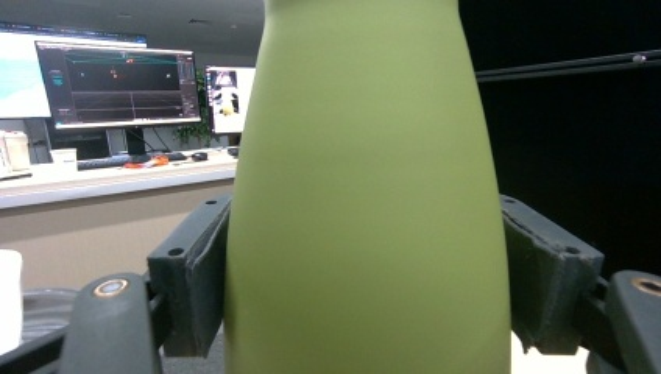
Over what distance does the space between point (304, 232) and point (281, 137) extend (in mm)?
19

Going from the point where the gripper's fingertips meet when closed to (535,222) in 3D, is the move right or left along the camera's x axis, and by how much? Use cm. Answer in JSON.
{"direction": "right", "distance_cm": 3.9}

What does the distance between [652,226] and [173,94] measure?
1813 mm

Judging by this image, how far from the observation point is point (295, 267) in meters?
0.062

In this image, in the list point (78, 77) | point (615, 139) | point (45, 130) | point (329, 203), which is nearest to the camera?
point (329, 203)

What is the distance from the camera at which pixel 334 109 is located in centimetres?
6.2

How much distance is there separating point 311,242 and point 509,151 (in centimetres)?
121.3

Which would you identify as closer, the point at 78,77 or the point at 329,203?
the point at 329,203

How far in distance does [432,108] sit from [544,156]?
1.160 metres

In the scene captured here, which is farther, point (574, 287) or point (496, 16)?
point (496, 16)

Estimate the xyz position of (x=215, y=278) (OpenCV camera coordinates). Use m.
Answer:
(-0.027, 0.021, 0.078)

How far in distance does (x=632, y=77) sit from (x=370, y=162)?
1.107 metres

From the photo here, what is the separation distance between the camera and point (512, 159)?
3.638ft

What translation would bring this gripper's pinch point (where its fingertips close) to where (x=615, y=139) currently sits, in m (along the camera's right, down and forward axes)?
(0.742, -0.134, 0.773)

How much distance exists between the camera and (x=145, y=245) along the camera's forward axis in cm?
131.1

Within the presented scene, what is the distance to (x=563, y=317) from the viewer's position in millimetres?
70

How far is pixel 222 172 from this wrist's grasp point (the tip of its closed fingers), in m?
1.348

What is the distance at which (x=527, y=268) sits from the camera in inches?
3.01

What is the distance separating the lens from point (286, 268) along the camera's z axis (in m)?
0.062

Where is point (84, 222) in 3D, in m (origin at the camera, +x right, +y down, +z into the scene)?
(-0.867, 0.122, 1.184)

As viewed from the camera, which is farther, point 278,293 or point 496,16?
point 496,16

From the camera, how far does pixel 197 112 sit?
1.672 meters

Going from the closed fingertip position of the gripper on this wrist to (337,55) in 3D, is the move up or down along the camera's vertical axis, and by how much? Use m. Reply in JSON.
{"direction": "up", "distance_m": 0.032}

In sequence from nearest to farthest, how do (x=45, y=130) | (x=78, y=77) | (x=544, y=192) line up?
(x=544, y=192) → (x=78, y=77) → (x=45, y=130)

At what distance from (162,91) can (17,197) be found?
73.0cm

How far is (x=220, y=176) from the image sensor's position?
4.547 ft

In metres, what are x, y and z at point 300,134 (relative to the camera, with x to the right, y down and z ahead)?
(-0.006, -0.010, 0.063)
